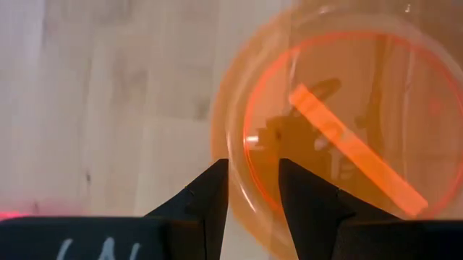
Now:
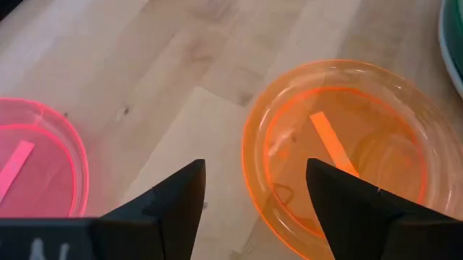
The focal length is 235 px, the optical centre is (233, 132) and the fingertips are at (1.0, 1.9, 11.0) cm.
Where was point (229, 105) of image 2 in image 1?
[188, 122]
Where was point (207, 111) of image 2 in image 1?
[166, 142]
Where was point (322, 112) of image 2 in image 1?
[302, 84]
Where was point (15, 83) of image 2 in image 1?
out of view
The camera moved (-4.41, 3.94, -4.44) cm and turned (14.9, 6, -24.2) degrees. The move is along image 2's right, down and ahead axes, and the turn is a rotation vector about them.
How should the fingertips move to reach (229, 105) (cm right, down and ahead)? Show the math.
Same point in image 1: (188, 122)
Lens distortion: small
Corrected for the turn = (188, 122) rotated by (-14.9, -6, 24.2) degrees = (157, 159)
Shift in x = 157 - 229 = -72 px
Pixels from centre = 157 - 233 = -76 px
Depth = (focal length * move right - pixels from centre * move ahead) / shift = (235 * (-4.41) - (-76) * (-4.44)) / (-72) = (-1036.35 - 337.44) / (-72) = -1373.79 / (-72) = 19.1 cm
Right of the camera = (x - centre x) * depth / focal length = (229 - 233) * 19.1 / 235 = -0.3 cm
Down from the camera = (y - centre y) * depth / focal length = (105 - 132) * 19.1 / 235 = -2.2 cm
From the fingertips = (right, down, depth) - fingertips = (-0.3, -2.2, 19.1) - (1.0, 1.9, 11.0) = (-1.3, -4.1, 8.1) cm
Would the fingertips close on that exact spot? no
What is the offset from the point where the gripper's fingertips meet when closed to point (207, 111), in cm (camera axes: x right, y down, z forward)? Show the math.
Same point in image 1: (166, 142)
Lens distortion: small
Corrected for the turn = (166, 142) rotated by (-14.9, -6, 24.2) degrees = (125, 169)
Shift in x = 125 - 207 = -82 px
Pixels from centre = 125 - 233 = -108 px
Depth = (focal length * move right - pixels from centre * move ahead) / shift = (235 * (-4.41) - (-108) * (-4.44)) / (-82) = (-1036.35 - 479.52) / (-82) = -1515.87 / (-82) = 18.5 cm
Right of the camera = (x - centre x) * depth / focal length = (207 - 233) * 18.5 / 235 = -2.0 cm
Down from the camera = (y - centre y) * depth / focal length = (111 - 132) * 18.5 / 235 = -1.7 cm
From the fingertips = (right, down, depth) - fingertips = (-2.0, -1.7, 18.5) - (1.0, 1.9, 11.0) = (-3.0, -3.6, 7.5) cm
Would the fingertips close on that exact spot? no
